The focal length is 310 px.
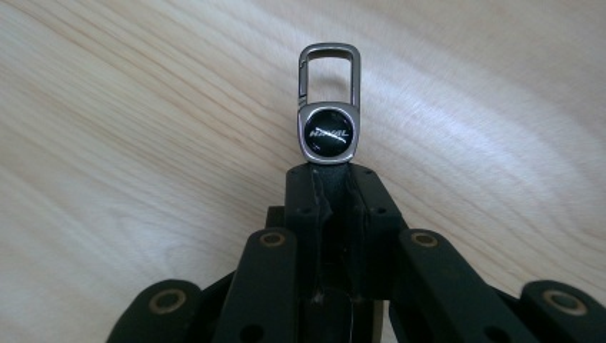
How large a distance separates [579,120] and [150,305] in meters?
0.159

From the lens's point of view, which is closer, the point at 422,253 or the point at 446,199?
the point at 422,253

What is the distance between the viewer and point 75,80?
13.9 cm

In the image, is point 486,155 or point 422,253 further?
point 486,155

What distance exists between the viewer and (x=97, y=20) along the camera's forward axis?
0.138 metres

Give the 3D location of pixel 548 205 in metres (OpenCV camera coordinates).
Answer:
(0.099, 0.014, 0.124)

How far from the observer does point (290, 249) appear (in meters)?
0.069

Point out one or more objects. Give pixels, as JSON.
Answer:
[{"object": "metal keychain clasp", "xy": [329, 100]}]

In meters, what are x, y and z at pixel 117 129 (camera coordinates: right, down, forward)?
(-0.082, -0.019, 0.138)

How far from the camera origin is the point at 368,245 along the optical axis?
77mm

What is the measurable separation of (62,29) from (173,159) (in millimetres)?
79

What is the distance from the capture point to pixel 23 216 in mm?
142

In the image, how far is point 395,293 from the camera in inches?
3.02

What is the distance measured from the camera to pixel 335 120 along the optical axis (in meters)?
0.093

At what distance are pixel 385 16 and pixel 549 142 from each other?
0.084 metres

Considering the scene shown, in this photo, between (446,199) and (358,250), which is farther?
(446,199)

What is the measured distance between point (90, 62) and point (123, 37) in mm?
19

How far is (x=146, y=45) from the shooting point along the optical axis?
0.136 metres
